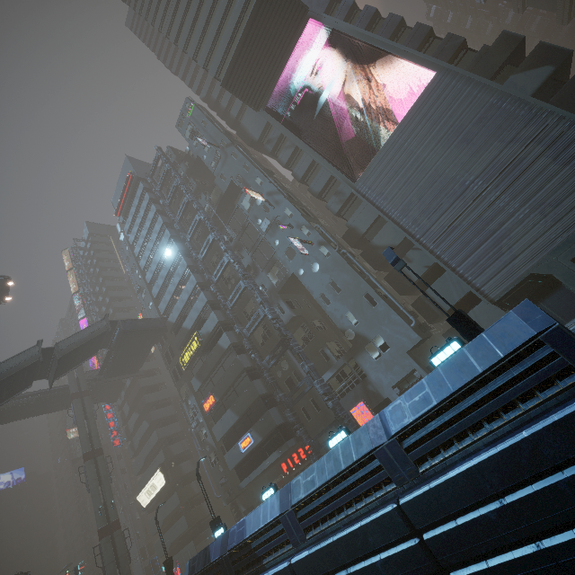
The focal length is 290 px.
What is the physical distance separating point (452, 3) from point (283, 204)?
8641 cm

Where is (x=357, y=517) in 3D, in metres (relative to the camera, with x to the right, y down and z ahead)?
(2.41, 7.93, 9.94)

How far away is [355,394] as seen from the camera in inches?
919

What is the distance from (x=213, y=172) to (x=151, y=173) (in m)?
14.4

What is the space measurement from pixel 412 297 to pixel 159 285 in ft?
106

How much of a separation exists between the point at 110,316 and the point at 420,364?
57.6 m

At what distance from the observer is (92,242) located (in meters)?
66.2

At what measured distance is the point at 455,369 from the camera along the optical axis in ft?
27.7

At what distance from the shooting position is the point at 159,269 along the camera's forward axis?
40.2 meters

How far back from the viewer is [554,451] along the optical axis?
6430 millimetres

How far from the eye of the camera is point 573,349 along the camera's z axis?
259 inches

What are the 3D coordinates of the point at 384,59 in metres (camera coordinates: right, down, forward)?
(8.03, -18.94, 23.91)

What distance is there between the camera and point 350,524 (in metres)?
9.98

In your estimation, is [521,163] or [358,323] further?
[358,323]

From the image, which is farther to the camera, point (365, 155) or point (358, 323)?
point (365, 155)

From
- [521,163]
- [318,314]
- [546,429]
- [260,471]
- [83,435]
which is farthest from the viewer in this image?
[83,435]

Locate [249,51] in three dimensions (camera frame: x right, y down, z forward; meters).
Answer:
(-3.60, -22.24, 27.11)

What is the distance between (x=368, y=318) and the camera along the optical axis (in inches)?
895

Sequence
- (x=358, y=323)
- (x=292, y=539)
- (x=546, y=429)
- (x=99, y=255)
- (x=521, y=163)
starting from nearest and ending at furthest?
(x=546, y=429)
(x=292, y=539)
(x=521, y=163)
(x=358, y=323)
(x=99, y=255)

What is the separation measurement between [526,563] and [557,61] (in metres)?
24.6

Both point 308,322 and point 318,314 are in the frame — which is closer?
point 308,322

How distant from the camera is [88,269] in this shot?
2653 inches

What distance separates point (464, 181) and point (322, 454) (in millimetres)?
23713
